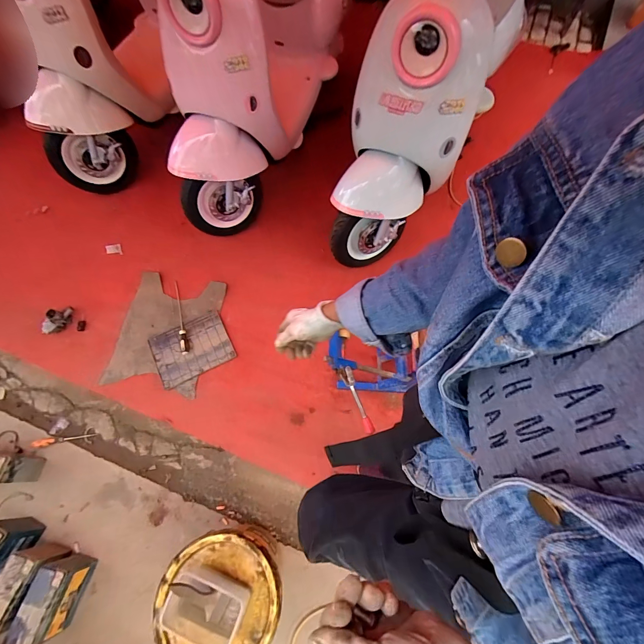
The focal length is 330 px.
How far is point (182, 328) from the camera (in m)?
1.409
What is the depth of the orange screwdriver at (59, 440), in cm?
125.0
